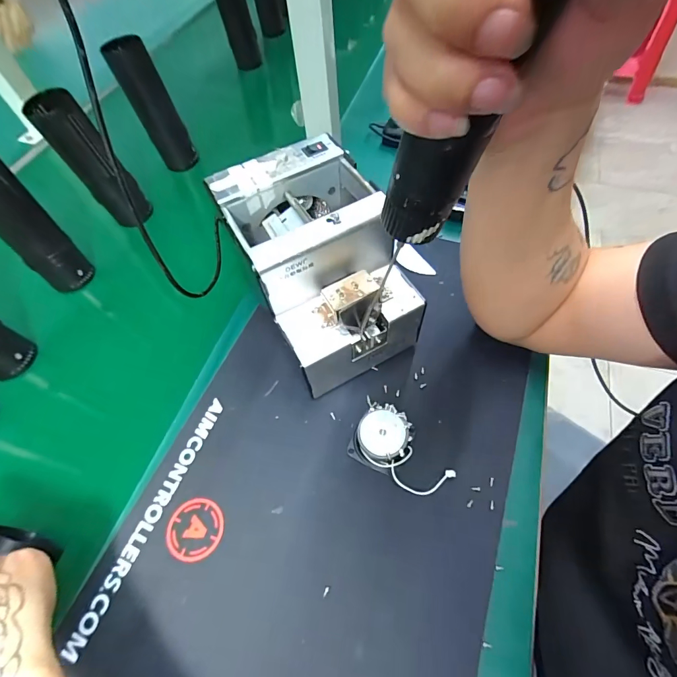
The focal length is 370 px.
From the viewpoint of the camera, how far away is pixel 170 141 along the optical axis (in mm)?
581

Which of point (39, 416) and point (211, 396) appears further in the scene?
point (39, 416)

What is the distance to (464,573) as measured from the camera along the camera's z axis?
0.967ft

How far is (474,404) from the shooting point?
353mm

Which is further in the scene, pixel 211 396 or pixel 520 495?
pixel 211 396

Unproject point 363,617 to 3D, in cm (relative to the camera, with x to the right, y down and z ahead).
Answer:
(1.9, 21.8, 28.7)

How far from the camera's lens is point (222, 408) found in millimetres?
374

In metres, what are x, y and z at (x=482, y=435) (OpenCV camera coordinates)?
(0.132, 0.089, 0.337)

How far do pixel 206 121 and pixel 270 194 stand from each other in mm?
799

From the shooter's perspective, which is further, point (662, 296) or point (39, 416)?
point (39, 416)

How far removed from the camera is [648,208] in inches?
61.53

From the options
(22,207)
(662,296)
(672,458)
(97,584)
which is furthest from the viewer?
(22,207)

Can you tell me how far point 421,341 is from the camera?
390 mm

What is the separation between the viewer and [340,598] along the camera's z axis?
294 mm

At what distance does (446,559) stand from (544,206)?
274 millimetres

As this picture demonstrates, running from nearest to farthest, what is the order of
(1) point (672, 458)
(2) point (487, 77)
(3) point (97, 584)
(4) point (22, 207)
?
(2) point (487, 77)
(1) point (672, 458)
(3) point (97, 584)
(4) point (22, 207)

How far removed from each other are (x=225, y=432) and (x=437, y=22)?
0.343m

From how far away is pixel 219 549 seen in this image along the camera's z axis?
30.9 cm

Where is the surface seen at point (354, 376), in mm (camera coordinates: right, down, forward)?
(16, 39, 377)

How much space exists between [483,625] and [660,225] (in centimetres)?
192.4

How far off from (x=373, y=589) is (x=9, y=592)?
9.58 inches

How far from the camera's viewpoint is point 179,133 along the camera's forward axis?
58.1 cm

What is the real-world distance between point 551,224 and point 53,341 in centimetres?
56.5
